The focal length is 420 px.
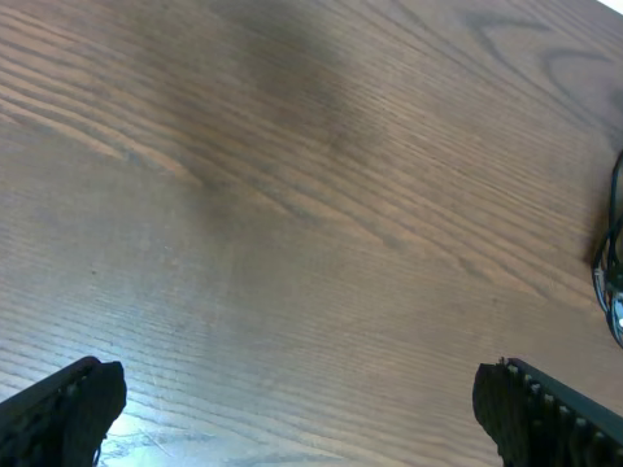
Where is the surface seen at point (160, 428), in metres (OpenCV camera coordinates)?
(-0.112, 0.145, 0.308)

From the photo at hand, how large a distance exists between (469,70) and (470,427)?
0.34 meters

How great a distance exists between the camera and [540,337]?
0.42m

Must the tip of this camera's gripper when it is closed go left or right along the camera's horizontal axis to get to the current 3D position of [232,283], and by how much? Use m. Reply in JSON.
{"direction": "left", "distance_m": 0.060}

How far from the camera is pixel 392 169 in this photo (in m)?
0.39

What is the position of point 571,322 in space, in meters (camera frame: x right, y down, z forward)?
(0.264, 0.090, 0.431)

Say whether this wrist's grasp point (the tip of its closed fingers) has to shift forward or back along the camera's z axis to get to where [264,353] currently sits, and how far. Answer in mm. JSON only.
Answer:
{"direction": "forward", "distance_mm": 241}

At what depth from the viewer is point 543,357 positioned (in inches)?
16.39

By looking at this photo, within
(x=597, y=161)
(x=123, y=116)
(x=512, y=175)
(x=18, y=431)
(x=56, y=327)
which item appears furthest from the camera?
(x=597, y=161)

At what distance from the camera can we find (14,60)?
0.30 meters

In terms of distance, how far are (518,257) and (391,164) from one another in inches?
6.33

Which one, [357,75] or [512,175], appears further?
[512,175]

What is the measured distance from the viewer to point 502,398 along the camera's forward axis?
0.304ft

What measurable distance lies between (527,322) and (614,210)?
0.559 ft

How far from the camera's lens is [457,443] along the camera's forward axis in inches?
14.95

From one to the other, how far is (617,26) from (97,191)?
1.908 ft

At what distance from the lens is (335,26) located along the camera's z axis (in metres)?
0.38

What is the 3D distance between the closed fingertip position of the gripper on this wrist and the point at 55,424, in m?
0.05

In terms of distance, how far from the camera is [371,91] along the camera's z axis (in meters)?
0.39

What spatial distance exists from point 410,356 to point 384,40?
290 millimetres

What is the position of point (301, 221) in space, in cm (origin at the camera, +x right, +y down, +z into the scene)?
(-0.8, -1.0, 35.5)

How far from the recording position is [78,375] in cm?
8.3

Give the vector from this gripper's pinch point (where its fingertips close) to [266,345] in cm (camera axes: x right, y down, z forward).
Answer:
(-3.3, 5.6, 24.2)

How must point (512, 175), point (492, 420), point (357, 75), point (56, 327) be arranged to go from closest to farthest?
point (492, 420), point (56, 327), point (357, 75), point (512, 175)

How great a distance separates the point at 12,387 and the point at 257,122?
0.867ft

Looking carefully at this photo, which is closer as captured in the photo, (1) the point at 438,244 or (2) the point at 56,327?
(2) the point at 56,327

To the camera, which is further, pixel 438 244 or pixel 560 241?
pixel 560 241
